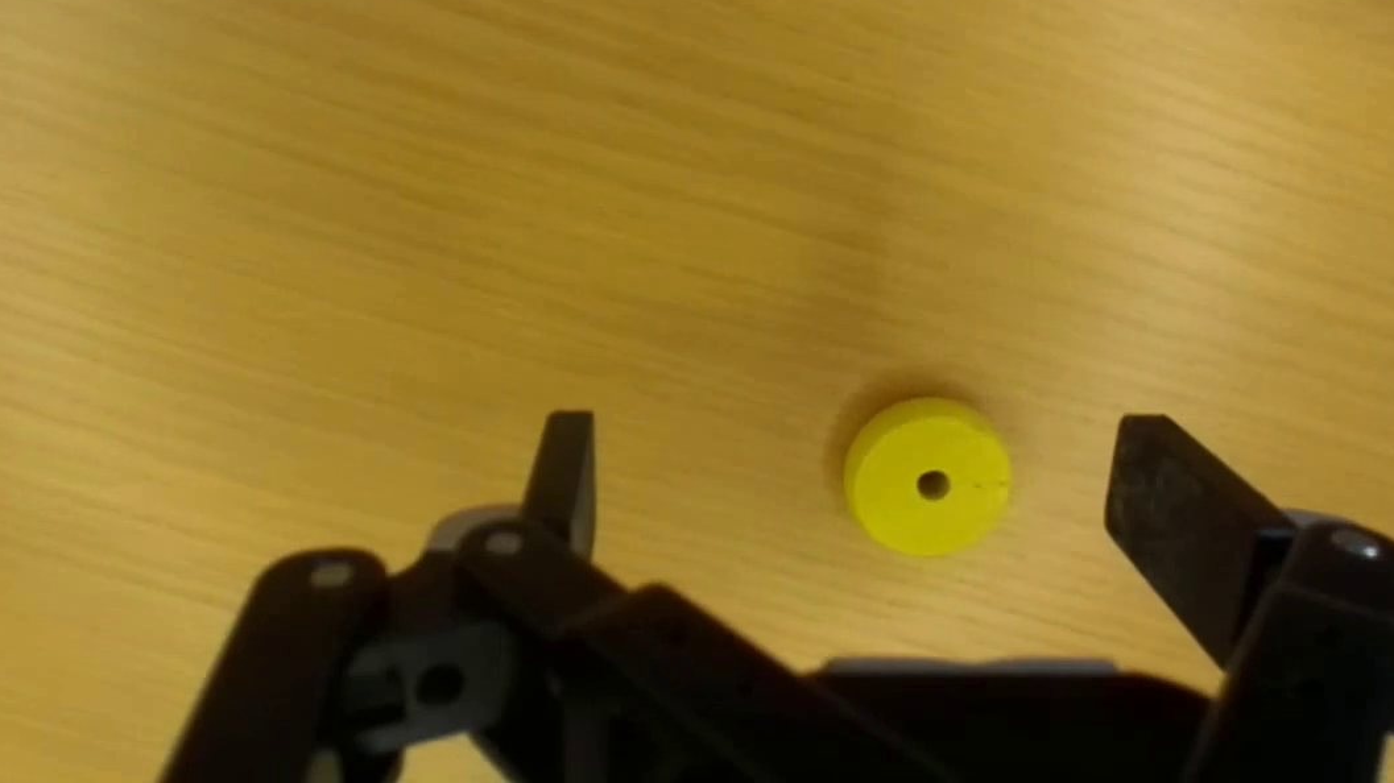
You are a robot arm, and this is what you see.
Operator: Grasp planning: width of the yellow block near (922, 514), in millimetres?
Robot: 38 mm
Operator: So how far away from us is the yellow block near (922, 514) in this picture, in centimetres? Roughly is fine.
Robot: 22 cm
